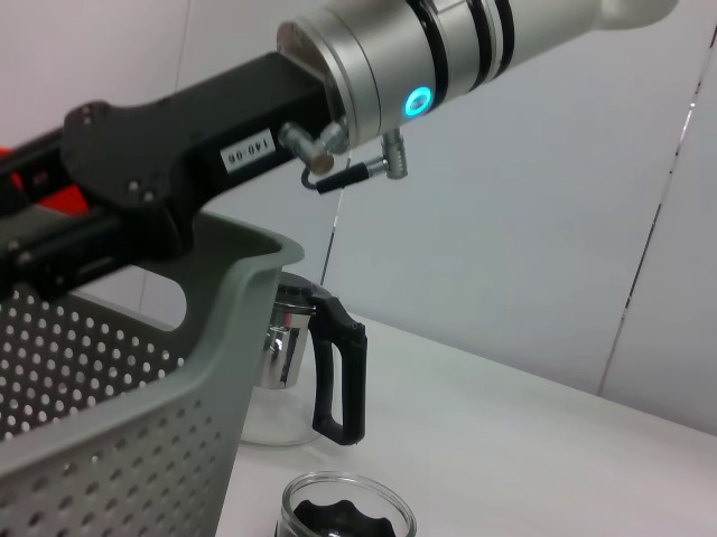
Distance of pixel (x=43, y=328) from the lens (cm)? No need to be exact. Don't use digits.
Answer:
Thirty-seven centimetres
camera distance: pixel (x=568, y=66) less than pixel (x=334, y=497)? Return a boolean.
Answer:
False
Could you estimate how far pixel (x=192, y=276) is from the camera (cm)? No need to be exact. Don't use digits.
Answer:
Thirty-three centimetres
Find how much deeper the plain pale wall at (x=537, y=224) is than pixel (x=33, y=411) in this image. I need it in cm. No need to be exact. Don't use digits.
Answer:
Forty-six centimetres
